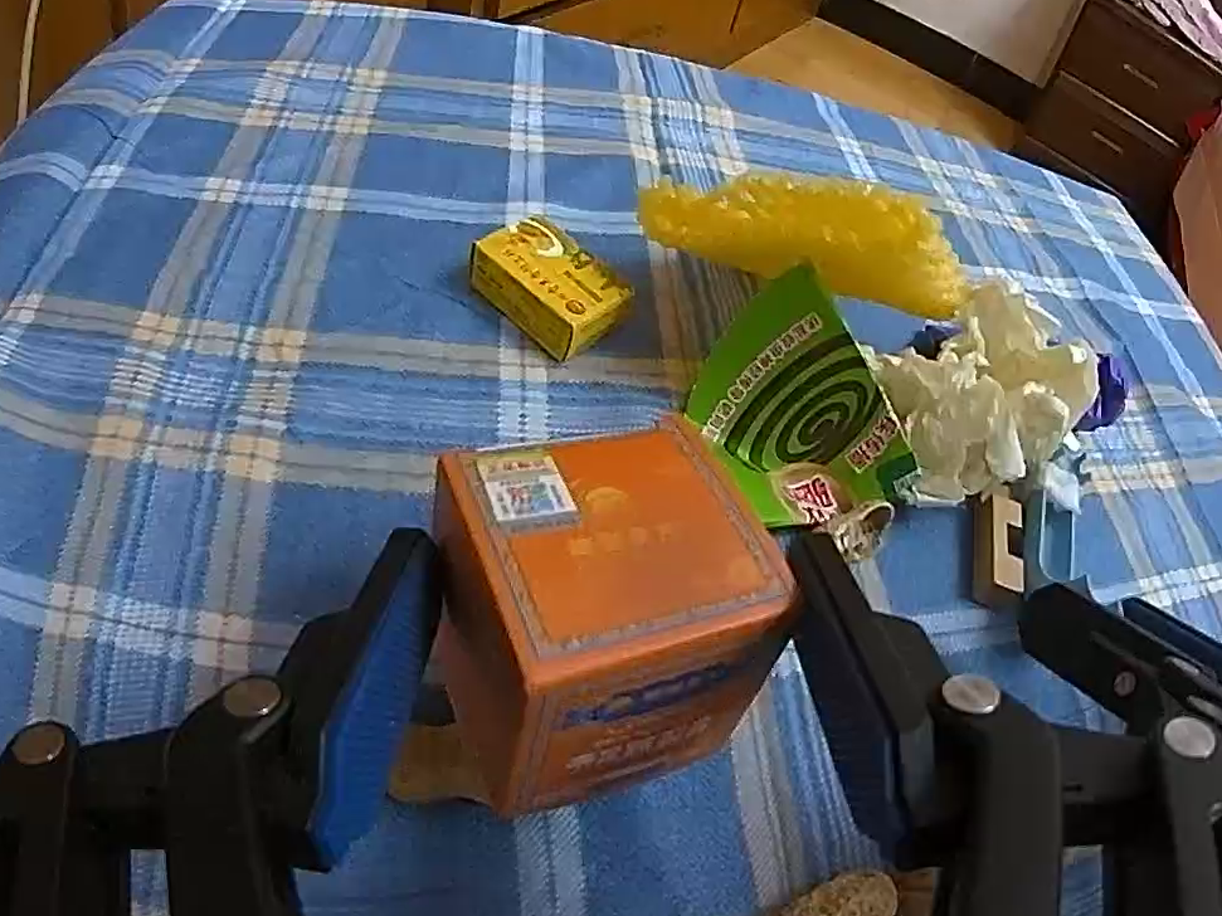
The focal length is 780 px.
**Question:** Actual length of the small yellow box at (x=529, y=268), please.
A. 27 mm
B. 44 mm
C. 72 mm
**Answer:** B.

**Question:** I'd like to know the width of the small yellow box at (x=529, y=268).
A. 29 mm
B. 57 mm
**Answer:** A.

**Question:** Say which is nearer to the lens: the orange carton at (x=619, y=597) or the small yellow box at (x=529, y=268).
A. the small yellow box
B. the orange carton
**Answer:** B.

